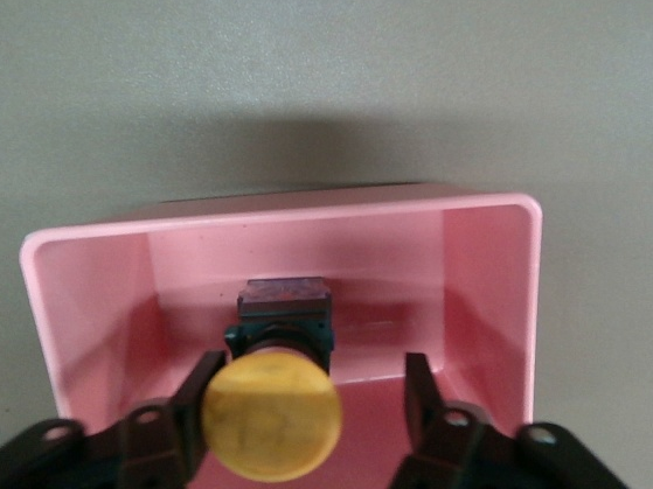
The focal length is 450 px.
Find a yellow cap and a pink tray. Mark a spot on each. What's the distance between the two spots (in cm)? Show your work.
Yellow cap: at (271, 404), depth ~ 12.3 cm
Pink tray: at (428, 266), depth ~ 20.8 cm
Offset in the image plane ~ 6.4 cm
Depth offset = 20.8 - 12.3 = 8.5 cm
Straight-line distance = sqrt(offset in the image plane**2 + depth offset**2) = sqrt(6.4**2 + 8.5**2) = 10.6 cm
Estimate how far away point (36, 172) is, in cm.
18.1
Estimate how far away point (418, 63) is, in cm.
18.9
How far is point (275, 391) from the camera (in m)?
0.123
